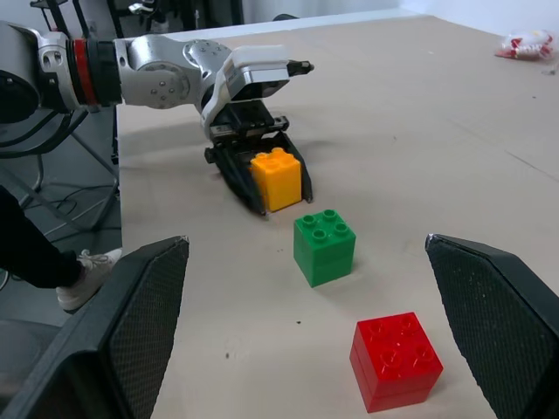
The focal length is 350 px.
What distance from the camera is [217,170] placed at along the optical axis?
0.340 metres

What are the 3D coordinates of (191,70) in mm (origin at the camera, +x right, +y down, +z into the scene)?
(-76, -127, 313)

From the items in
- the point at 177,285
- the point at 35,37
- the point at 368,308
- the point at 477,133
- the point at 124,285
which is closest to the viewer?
the point at 124,285

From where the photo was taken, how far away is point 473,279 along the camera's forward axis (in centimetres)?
7.8

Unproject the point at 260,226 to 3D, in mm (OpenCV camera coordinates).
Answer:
(-11, 14, 274)

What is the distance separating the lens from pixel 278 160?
0.281m

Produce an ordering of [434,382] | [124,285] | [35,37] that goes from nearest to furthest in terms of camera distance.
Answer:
1. [124,285]
2. [434,382]
3. [35,37]

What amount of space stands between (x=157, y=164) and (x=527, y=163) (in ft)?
1.213

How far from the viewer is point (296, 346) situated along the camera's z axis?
196 mm

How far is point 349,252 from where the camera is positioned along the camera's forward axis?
22.5cm

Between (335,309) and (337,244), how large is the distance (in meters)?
0.040

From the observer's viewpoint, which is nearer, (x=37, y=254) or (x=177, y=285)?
(x=177, y=285)

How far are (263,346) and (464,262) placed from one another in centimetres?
14.2

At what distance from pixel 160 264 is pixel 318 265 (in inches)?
6.00

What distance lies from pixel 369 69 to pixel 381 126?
0.209 m

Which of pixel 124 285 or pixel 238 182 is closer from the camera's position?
pixel 124 285

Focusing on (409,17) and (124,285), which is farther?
(409,17)

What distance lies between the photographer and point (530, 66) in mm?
558

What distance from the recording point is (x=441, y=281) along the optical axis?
9.3 centimetres

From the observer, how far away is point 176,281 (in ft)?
0.290

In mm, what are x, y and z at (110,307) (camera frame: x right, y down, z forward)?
(-29, 18, 61)

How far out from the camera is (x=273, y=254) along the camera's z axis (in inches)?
9.90

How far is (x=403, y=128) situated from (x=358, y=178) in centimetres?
12.1
